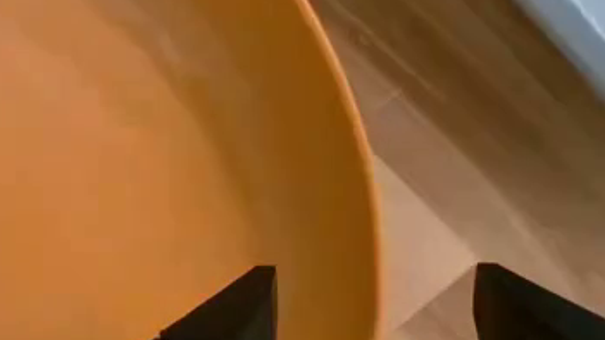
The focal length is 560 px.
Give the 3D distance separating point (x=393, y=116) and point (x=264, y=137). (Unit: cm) 4.3 centimeters
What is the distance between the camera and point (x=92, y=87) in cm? 15.7 centimeters
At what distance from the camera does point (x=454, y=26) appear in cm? 16.3 centimeters
